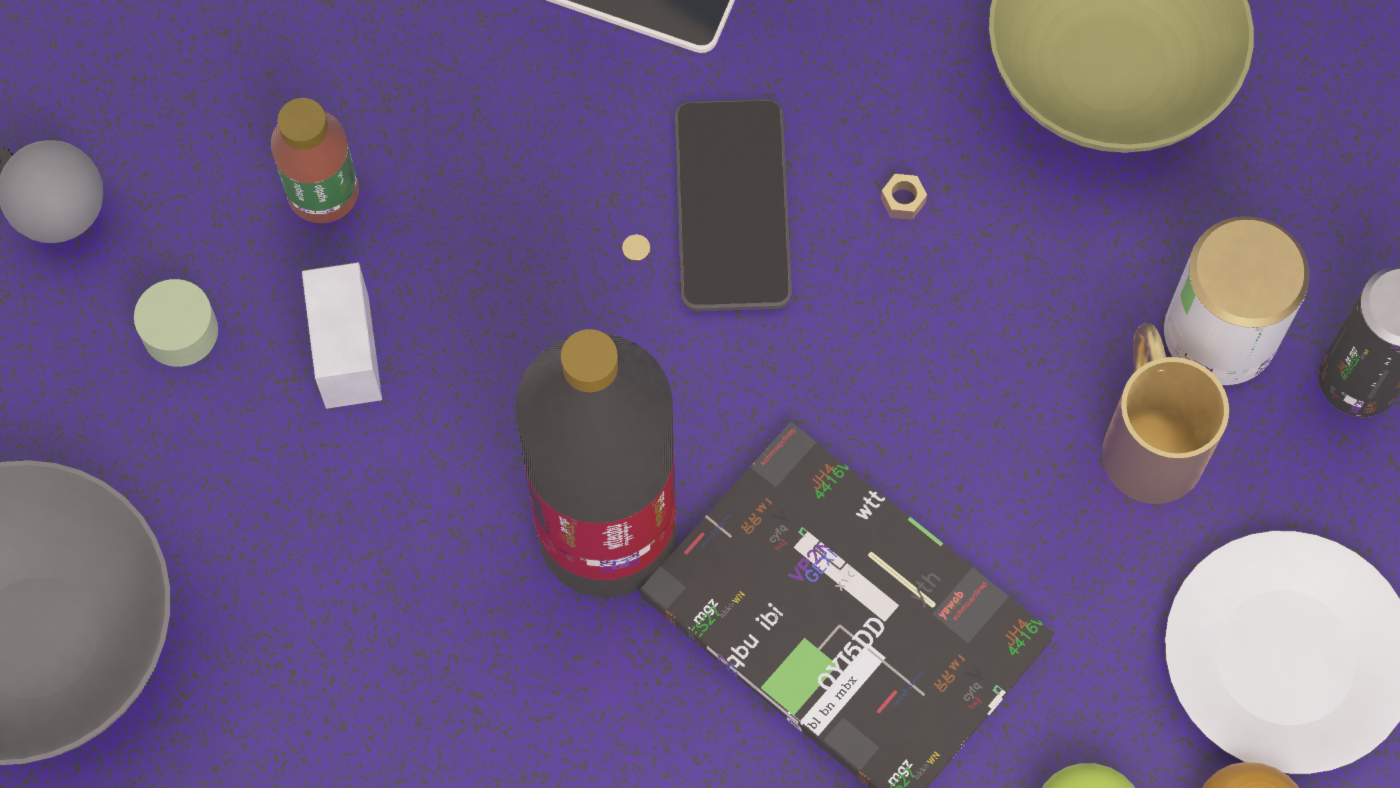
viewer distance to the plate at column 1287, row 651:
1.78 m.
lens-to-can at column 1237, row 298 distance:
1.75 m.
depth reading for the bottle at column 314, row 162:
1.81 m.
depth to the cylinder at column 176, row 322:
1.83 m.
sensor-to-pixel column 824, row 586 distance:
1.78 m.
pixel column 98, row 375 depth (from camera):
1.85 m.
